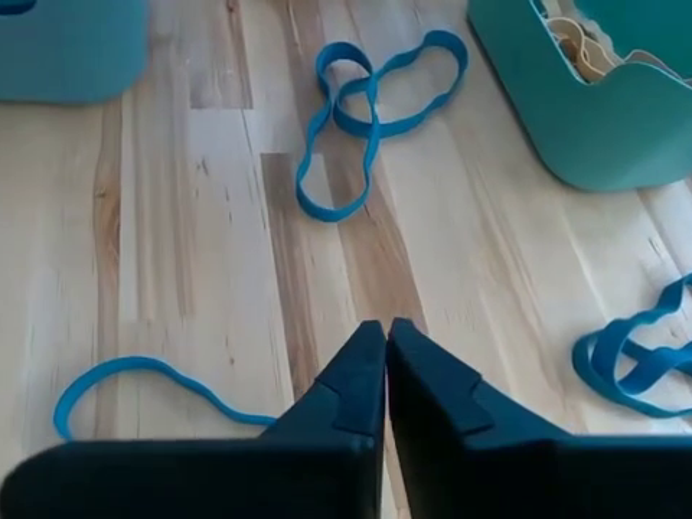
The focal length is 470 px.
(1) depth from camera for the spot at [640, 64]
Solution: 26.8 centimetres
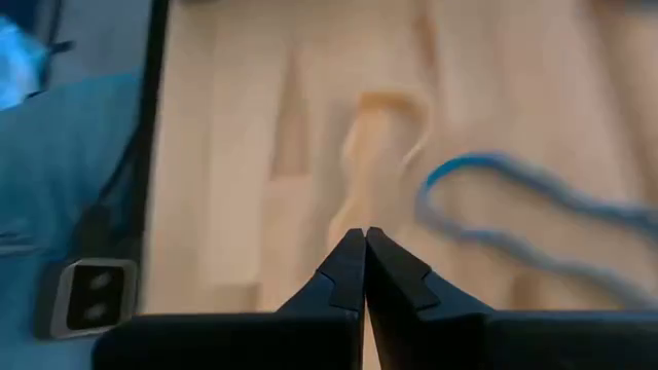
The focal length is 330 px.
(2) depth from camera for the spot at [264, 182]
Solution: 23.3 centimetres
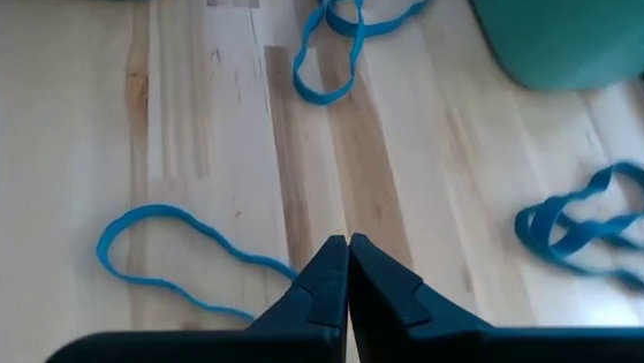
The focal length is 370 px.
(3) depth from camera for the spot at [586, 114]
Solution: 36.6 centimetres
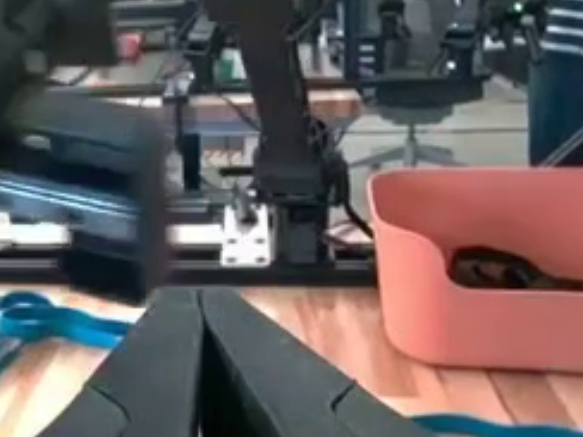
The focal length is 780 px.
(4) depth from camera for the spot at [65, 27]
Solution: 24.5 centimetres
